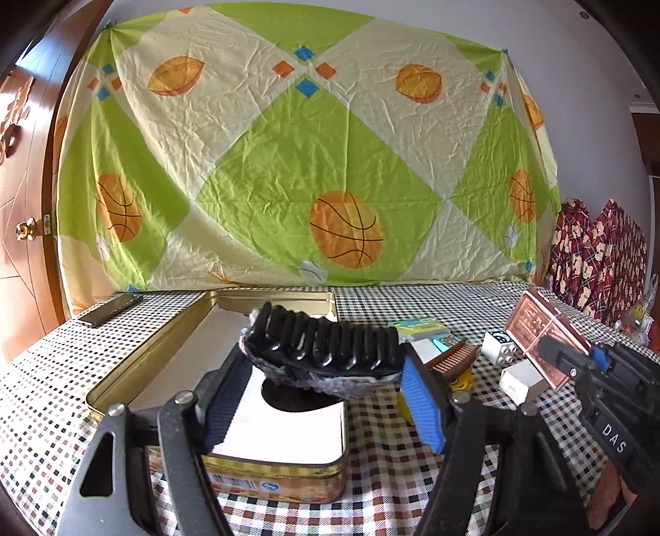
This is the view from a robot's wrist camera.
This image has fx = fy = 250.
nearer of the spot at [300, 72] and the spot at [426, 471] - The spot at [426, 471]
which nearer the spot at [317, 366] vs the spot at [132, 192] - The spot at [317, 366]
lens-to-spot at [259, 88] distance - 0.388 metres
